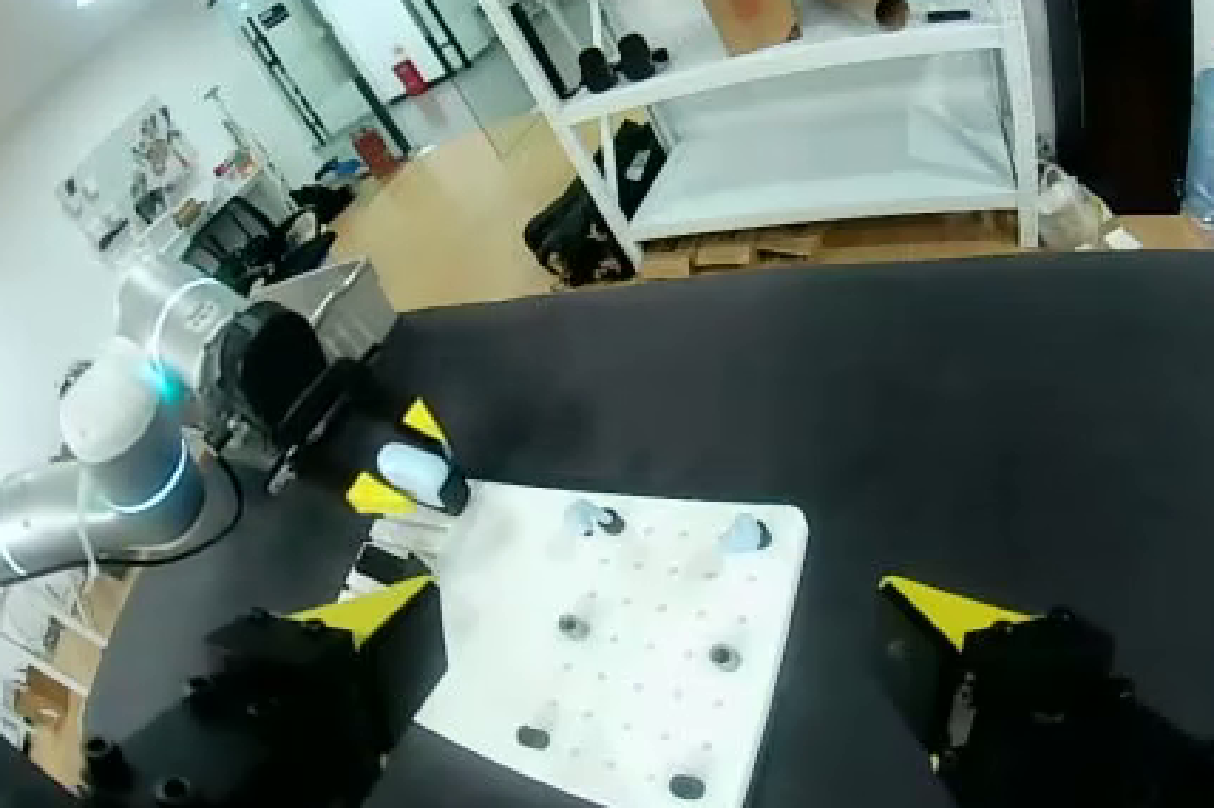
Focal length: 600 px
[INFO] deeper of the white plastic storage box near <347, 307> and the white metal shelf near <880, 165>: white metal shelf
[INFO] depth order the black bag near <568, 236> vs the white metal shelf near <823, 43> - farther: black bag
